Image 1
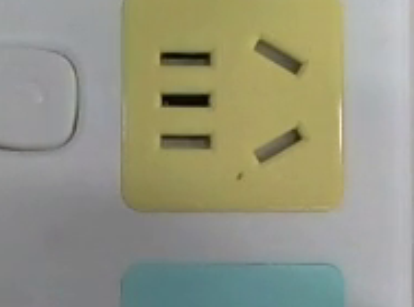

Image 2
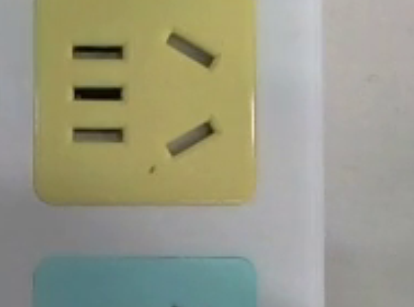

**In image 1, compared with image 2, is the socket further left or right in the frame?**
right

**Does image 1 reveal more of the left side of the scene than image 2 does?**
yes

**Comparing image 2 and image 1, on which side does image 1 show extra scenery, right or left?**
left

